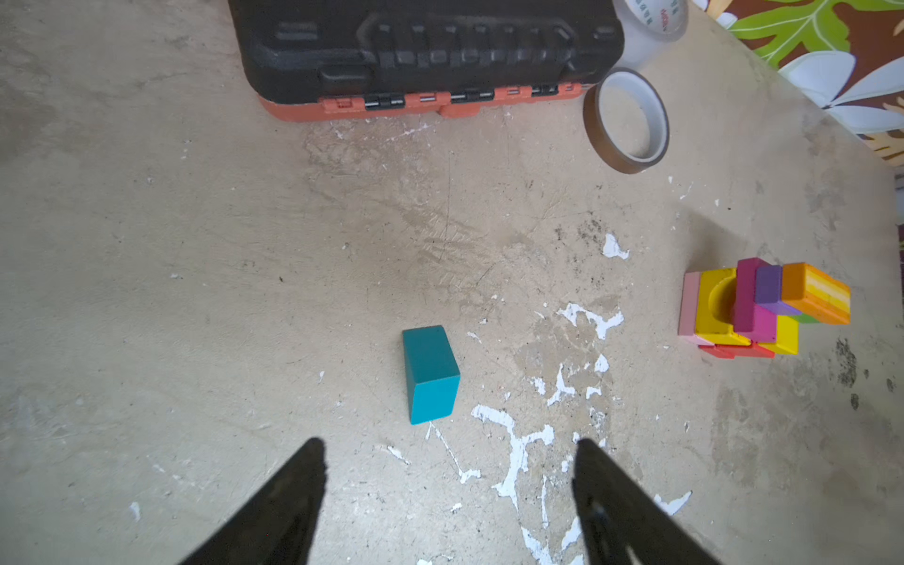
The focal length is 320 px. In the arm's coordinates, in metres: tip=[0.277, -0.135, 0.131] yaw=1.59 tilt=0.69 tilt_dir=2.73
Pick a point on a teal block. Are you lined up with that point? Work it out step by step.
Teal block: pixel (430, 375)
Where the gripper would land, going straight down: (385, 391)
Gap right in the image ≈ 0.023 m
Gap up in the image ≈ 0.012 m
Image right, in the arm's axes = (cos(yaw), sin(yaw)) = (cos(1.59), sin(1.59)) = (-0.019, 1.000)
Image up, in the arm's axes = (-sin(yaw), cos(yaw)) = (-1.000, -0.019)
Move = gap right * image right + gap up * image up = 0.023 * (-0.019, 1.000) + 0.012 * (-1.000, -0.019) = (-0.012, 0.023) m
Target = tip + move = (0.277, -0.135) + (-0.012, 0.023) = (0.265, -0.112) m
Length of the move = sqrt((-0.012)^2 + 0.023^2) = 0.026 m
Lined up (within 0.02 m)? 0.026 >= 0.02, so no
